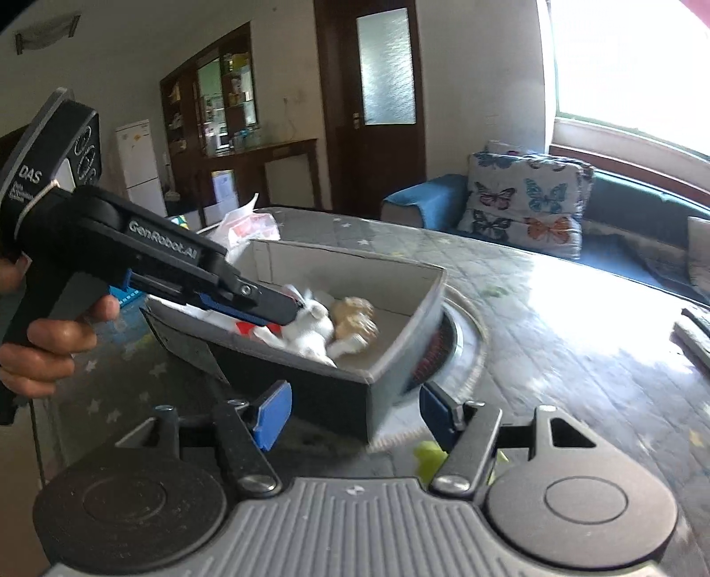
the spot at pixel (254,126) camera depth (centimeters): 254.5
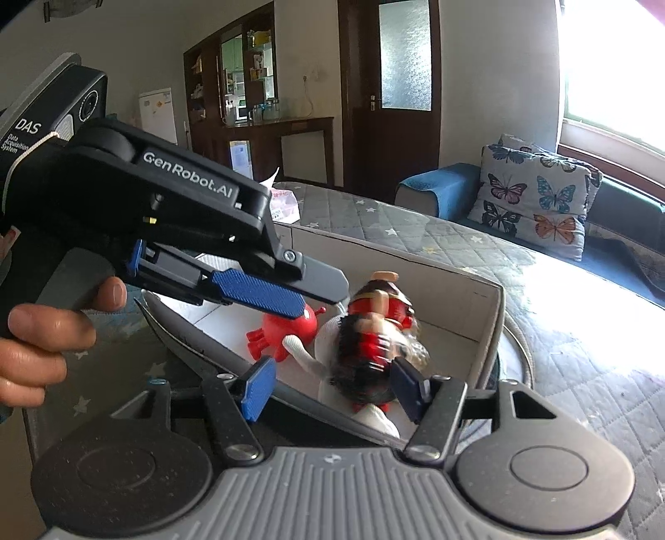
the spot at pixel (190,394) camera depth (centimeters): 8.2
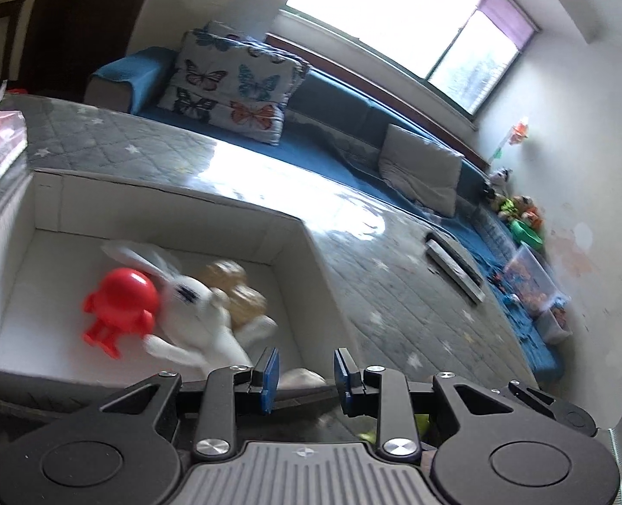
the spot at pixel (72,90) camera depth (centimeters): 148.8
